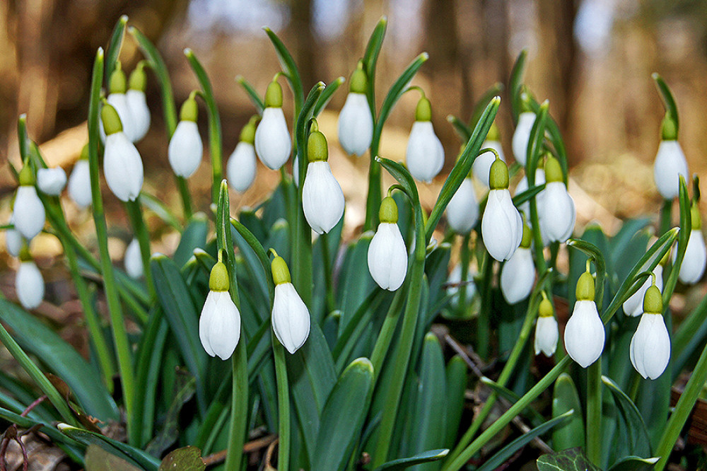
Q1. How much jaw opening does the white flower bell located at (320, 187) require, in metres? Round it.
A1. 0.01

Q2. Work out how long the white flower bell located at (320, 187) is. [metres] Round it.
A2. 0.03

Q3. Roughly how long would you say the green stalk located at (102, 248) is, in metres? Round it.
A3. 0.13

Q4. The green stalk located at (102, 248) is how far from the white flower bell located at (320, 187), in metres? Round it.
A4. 0.09

